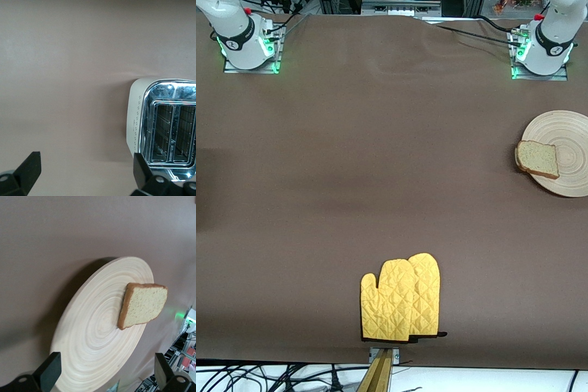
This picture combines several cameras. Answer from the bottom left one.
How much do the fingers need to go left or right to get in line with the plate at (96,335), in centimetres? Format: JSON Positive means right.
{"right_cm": -3.6}

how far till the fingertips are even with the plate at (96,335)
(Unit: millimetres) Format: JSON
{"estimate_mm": 163}

